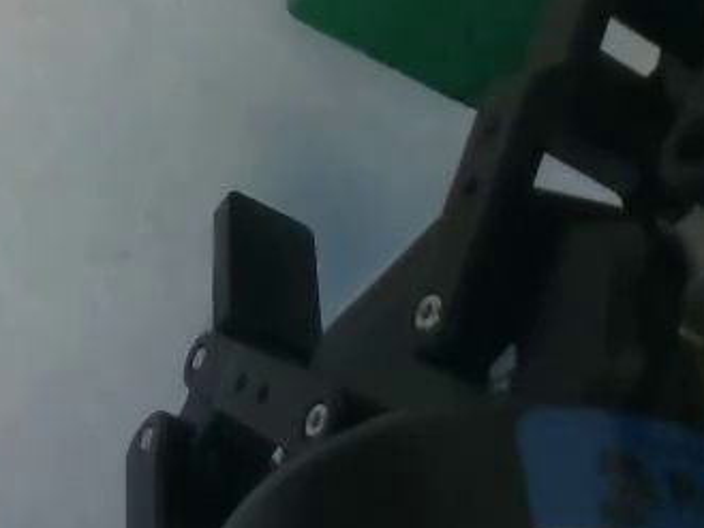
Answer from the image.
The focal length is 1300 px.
range the surface at (302, 52) to the surface at (58, 413) ... 149 mm.
range the surface at (108, 242) to the surface at (56, 334) ... 40 mm.
range the surface at (5, 78) to the surface at (123, 379) ... 111 mm.
depth of the surface at (108, 242) ... 352 mm.
the surface at (302, 52)-to-surface at (58, 413) depth gap ... 81 mm.
camera proximity the surface at (5, 78) vs the surface at (56, 334) ... The surface at (5, 78).
more remote of the surface at (93, 112) and the surface at (123, 379) ... The surface at (123, 379).
